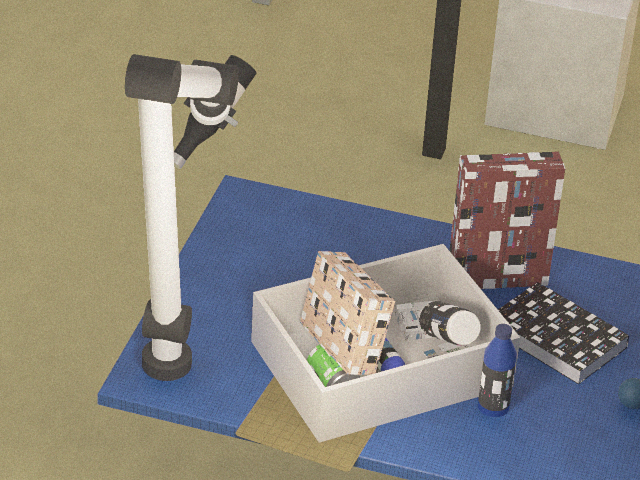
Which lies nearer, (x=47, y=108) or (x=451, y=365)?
(x=451, y=365)

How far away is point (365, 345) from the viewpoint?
12.089 feet

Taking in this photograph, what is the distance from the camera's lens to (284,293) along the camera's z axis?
386.5 centimetres

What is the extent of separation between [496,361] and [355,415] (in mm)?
270

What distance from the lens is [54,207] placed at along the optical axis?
5.296m

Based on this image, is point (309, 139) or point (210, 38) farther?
point (210, 38)

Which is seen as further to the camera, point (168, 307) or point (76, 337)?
point (76, 337)

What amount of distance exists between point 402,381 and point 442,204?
1.726 m

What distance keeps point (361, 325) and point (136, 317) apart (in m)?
1.401

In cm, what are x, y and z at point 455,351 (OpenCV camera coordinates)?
(24.5, 20.1, 373.7)

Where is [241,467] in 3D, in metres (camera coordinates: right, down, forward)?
(-0.173, 0.503, 4.575)

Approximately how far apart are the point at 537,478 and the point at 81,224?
75.75 inches

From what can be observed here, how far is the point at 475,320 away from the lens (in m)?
3.798

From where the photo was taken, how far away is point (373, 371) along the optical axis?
3718 mm

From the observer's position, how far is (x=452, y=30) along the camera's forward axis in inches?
208.65

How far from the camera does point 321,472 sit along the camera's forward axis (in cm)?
457.5

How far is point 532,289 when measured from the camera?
403.2cm
